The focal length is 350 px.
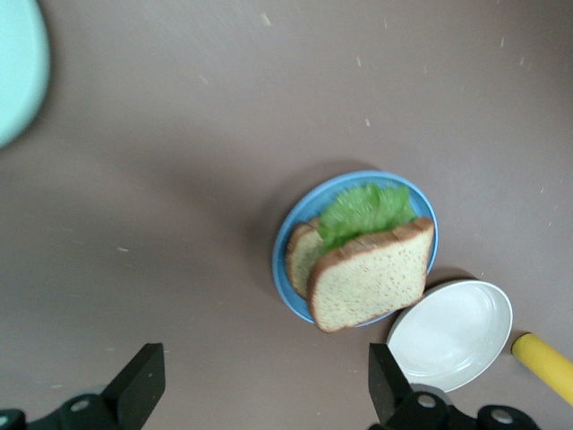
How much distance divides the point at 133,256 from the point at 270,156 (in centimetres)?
17.5

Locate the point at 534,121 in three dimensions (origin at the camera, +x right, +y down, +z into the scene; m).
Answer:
(0.290, -0.115, 0.406)

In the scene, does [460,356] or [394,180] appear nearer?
[394,180]

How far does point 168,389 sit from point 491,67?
529mm

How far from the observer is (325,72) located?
0.331m

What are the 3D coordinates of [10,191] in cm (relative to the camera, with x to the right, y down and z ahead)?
(-25.0, -2.5, 30.8)

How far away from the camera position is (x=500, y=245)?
0.468 meters

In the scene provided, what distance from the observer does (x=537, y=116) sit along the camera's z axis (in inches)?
15.91

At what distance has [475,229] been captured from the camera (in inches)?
17.62

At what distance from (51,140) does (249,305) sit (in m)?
0.259

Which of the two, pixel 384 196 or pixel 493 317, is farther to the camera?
pixel 493 317

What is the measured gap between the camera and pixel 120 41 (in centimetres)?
28.5

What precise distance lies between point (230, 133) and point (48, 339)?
0.970 ft

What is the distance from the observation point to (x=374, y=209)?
1.146 ft

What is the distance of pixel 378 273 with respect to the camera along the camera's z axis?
34.5 centimetres

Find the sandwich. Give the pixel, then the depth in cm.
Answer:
[372, 274], 34.4 cm

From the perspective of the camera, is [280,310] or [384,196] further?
[280,310]

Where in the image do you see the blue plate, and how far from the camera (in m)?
(284,241), 0.374 m
